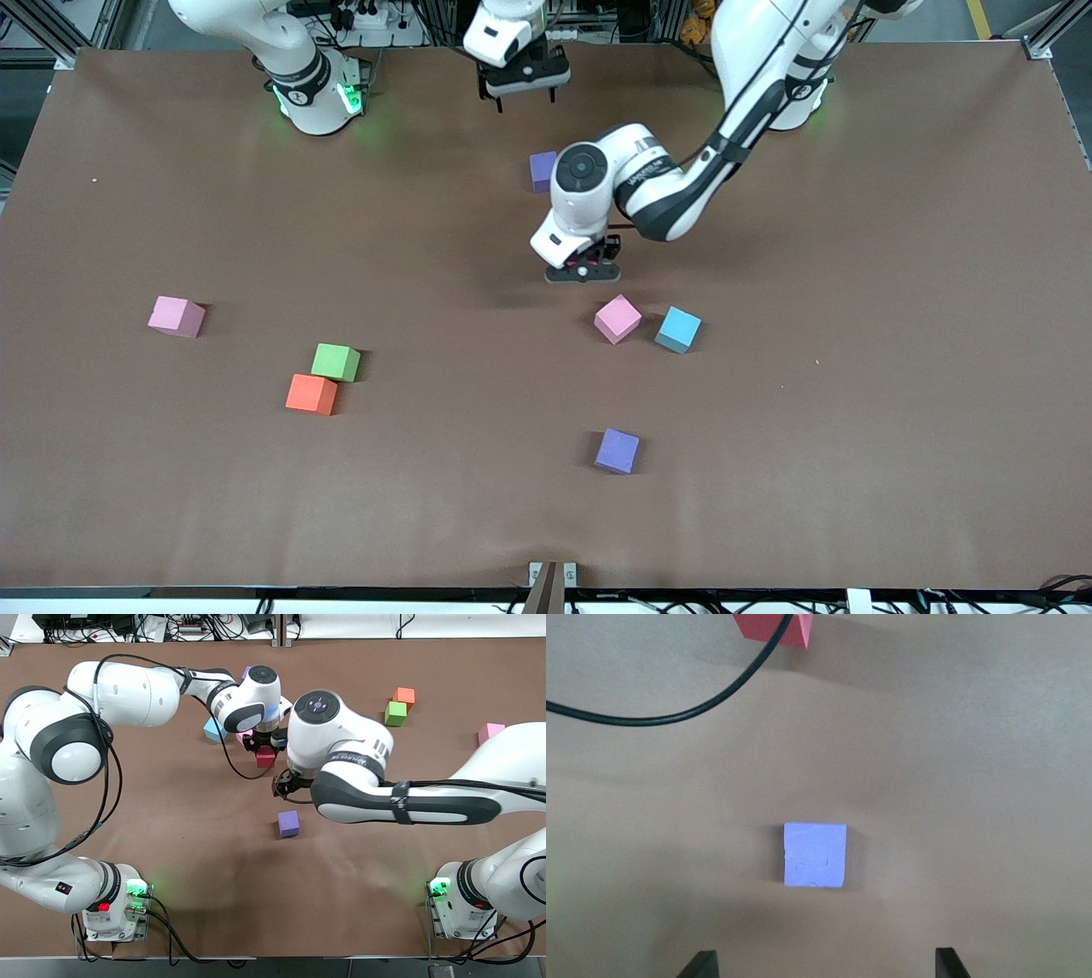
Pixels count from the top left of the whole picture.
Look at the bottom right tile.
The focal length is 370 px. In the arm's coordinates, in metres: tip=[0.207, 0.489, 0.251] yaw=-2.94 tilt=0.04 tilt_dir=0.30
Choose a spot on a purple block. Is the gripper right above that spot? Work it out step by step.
Purple block: pixel (814, 855)
Going straight down, the gripper lands at: (851, 847)
Offset right in the picture ≈ -0.035 m
Offset up in the picture ≈ 0.001 m
Picture right, in the arm's axes = (cos(yaw), sin(yaw)) = (cos(-2.94), sin(-2.94)) = (-0.980, -0.200)
Picture up, in the arm's axes = (-sin(yaw), cos(yaw)) = (0.200, -0.980)
Move = offset right × picture right + offset up × picture up = -0.035 × (-0.980, -0.200) + 0.001 × (0.200, -0.980) = (0.035, 0.006) m
Target = tip + move = (0.207, 0.489) + (0.035, 0.006) = (0.242, 0.495) m
Length of the move = √(0.035² + 0.006²) = 0.036 m
Lined up (within 0.02 m)? 0.036 ≥ 0.02, so no
